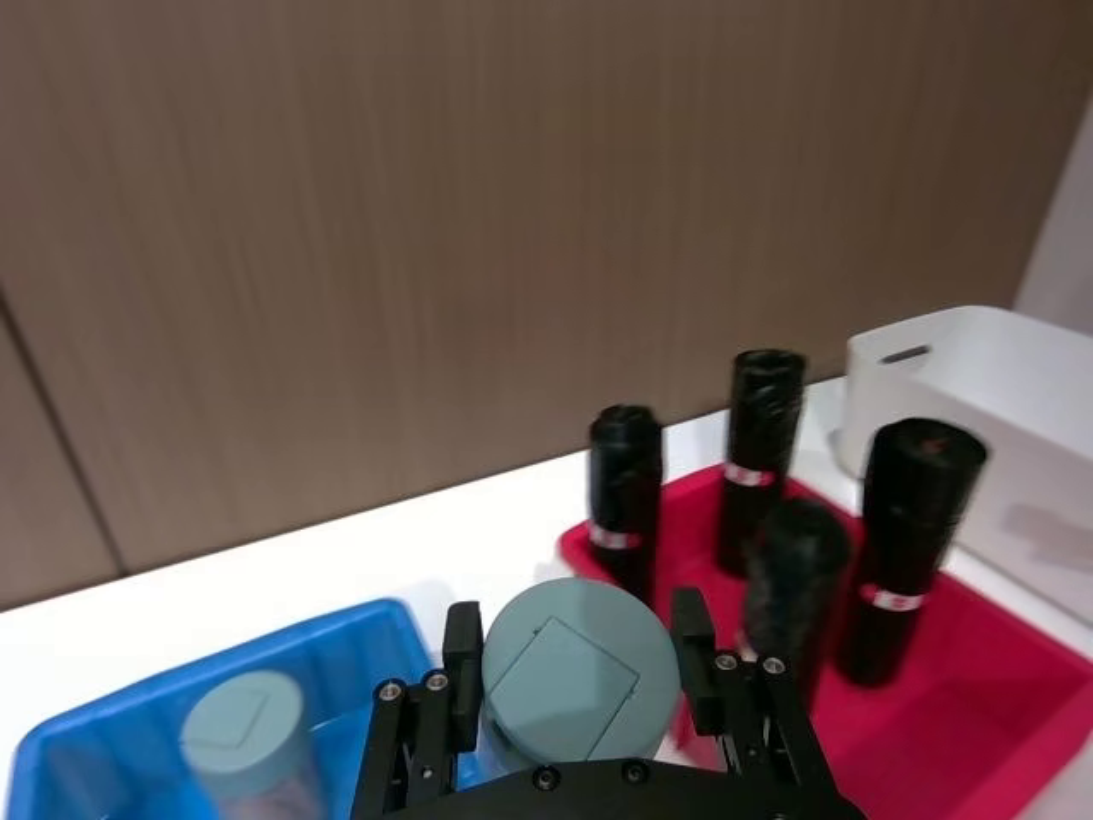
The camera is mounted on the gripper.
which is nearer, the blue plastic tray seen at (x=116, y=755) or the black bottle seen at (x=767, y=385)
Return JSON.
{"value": "blue plastic tray"}

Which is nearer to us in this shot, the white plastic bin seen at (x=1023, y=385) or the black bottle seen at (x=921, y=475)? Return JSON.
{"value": "black bottle"}

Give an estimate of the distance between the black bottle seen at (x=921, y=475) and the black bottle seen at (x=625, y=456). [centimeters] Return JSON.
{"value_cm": 14.4}

